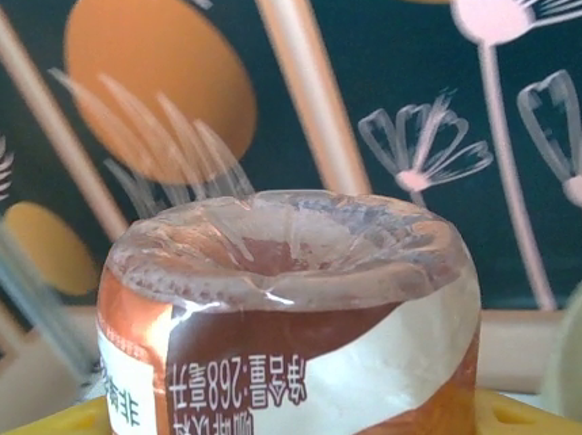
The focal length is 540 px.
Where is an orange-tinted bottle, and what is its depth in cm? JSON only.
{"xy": [289, 332], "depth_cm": 6.0}
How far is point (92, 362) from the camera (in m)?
0.97
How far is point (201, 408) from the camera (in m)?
0.06
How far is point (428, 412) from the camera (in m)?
0.07
